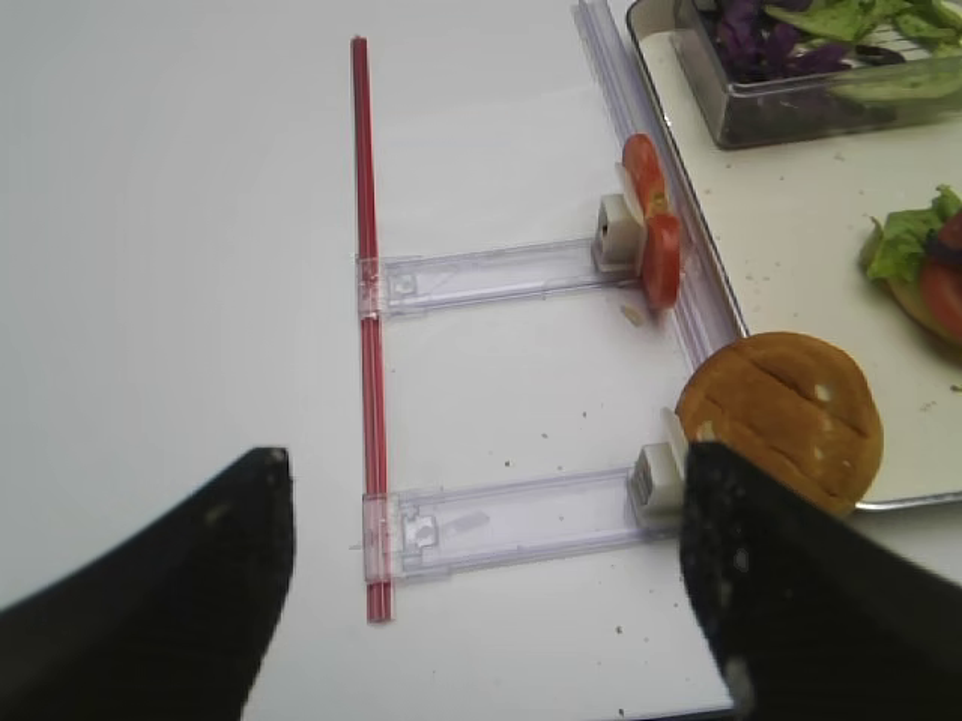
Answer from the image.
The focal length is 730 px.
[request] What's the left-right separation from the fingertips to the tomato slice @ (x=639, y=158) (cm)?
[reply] 8.1 cm to the right
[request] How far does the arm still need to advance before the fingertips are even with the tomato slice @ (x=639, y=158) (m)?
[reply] 0.274 m
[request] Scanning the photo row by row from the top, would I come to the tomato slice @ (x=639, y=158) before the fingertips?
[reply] yes
